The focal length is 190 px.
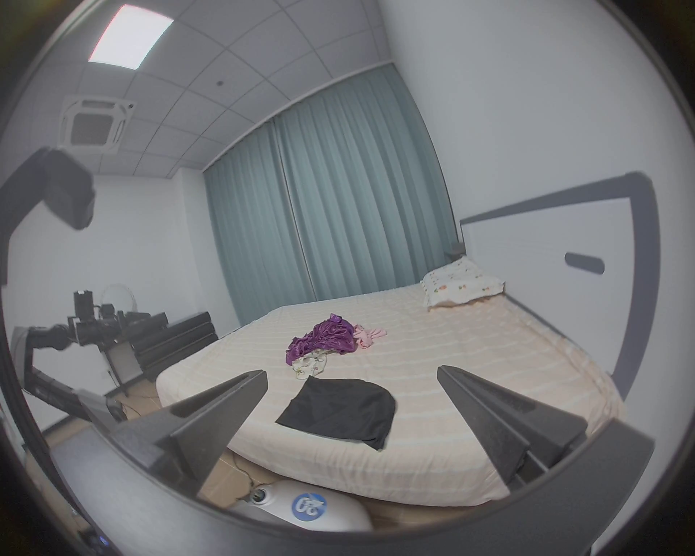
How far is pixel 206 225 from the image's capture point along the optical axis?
2546 millimetres

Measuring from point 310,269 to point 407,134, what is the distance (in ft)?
6.10

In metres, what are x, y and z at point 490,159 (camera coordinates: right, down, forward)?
(0.684, -0.565, 0.660)

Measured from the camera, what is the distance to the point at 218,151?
2.24 metres

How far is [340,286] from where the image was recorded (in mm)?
2170

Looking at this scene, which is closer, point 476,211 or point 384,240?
point 476,211

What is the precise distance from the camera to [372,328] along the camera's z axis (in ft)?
2.98

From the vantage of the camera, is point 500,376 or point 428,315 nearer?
point 500,376

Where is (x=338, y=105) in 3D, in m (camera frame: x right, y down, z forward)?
(-0.100, -2.012, 1.700)

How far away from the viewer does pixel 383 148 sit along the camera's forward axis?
1.70 m

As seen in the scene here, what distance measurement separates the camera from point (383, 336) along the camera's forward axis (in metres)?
0.85

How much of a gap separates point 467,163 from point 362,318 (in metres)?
1.19

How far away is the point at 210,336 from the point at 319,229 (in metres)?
2.27

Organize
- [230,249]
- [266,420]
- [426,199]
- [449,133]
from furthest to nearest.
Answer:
[230,249] → [426,199] → [449,133] → [266,420]

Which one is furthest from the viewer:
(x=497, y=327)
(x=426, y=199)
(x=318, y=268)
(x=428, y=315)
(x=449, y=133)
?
(x=318, y=268)

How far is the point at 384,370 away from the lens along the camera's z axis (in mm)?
602

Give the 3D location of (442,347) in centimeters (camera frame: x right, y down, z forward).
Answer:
(35.4, 25.4, 62.8)

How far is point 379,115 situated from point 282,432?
2.55 meters

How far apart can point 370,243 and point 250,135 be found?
235.5 centimetres

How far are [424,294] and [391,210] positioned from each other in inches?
39.15

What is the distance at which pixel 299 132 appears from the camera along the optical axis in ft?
6.25

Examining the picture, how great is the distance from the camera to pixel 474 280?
91.7 cm

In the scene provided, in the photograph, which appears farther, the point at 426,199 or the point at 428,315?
the point at 426,199
